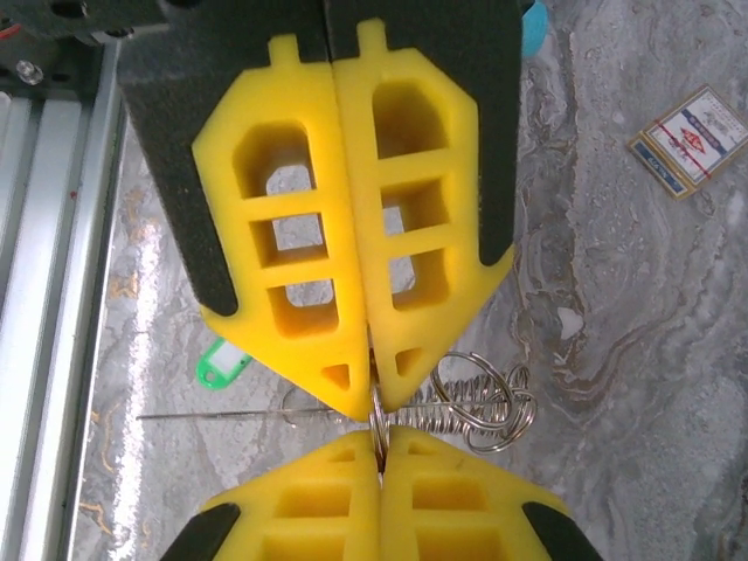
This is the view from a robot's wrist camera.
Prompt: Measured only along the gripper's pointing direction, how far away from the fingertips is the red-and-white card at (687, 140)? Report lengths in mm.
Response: Approximately 283 millimeters.

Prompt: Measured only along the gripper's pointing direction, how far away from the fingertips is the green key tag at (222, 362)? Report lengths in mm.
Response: Approximately 147 millimeters.

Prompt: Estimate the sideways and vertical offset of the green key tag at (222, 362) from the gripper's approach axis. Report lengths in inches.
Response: 3.5 inches to the left and 3.2 inches down.

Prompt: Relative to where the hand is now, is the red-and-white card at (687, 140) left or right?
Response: Right.

